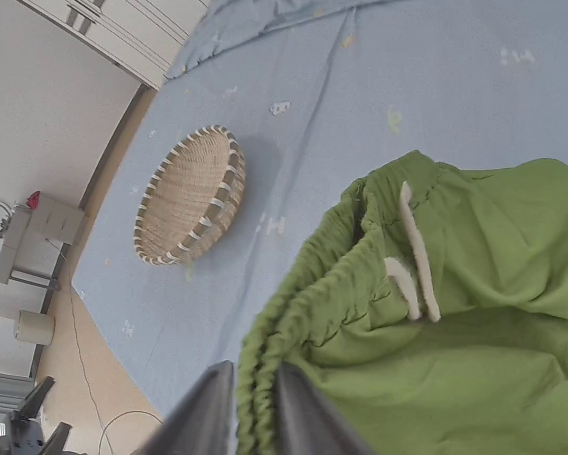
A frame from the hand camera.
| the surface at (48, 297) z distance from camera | 2.43m. |
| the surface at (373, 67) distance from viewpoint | 0.41m. |
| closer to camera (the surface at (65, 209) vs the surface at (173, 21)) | The surface at (173, 21). |
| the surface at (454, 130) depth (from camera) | 0.30m. |
